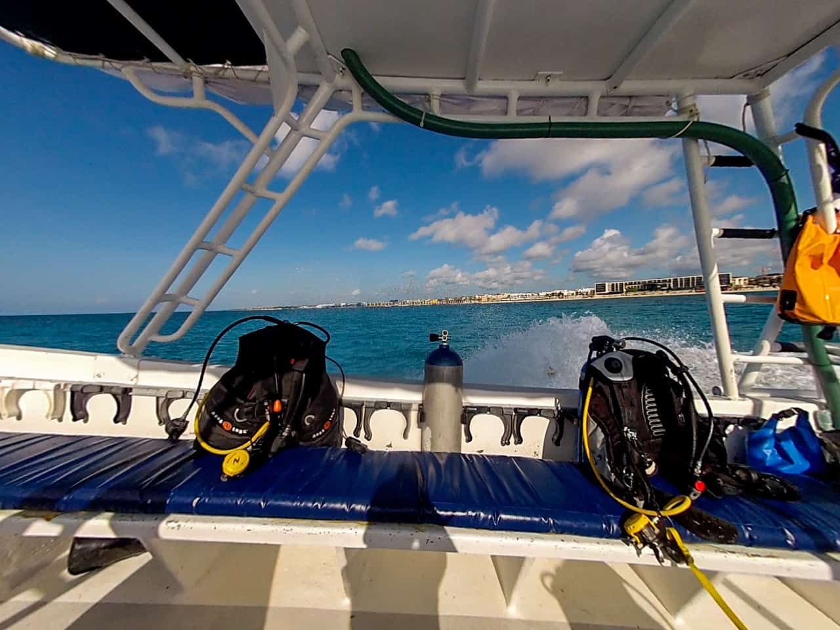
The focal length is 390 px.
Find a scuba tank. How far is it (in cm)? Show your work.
Position in the image: (443, 398)
Endpoints: (441, 450), (443, 330)
Apparent size = sqrt((443 - 441)^2 + (450 - 330)^2) = 120 px
True size ≈ 52.7 cm
Depth = focal length * true size / apparent size = 390 * 52.7 / 120 = 171.3 cm
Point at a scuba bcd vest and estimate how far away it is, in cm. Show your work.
Position in the image: (659, 432)
Endpoints: (587, 360), (789, 500)
Apparent size = sqrt((789 - 587)^2 + (500 - 360)^2) = 246 px
True size ≈ 93.8 cm
Depth = focal length * true size / apparent size = 390 * 93.8 / 246 = 148.7 cm
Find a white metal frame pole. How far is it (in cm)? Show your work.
Position in the image: (708, 255)
Endpoints: (683, 96), (731, 396)
Apparent size = sqrt((731 - 683)^2 + (396 - 96)^2) = 304 px
True size ≈ 139.1 cm
Depth = focal length * true size / apparent size = 390 * 139.1 / 304 = 178.5 cm
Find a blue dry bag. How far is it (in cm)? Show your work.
Position in the image: (786, 446)
Endpoints: (747, 443), (821, 449)
Apparent size = sqrt((821 - 747)^2 + (449 - 443)^2) = 74 px
True size ≈ 29.7 cm
Depth = focal length * true size / apparent size = 390 * 29.7 / 74 = 156.5 cm
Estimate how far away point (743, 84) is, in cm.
175.0
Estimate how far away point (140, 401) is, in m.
1.85
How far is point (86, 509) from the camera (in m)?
1.22
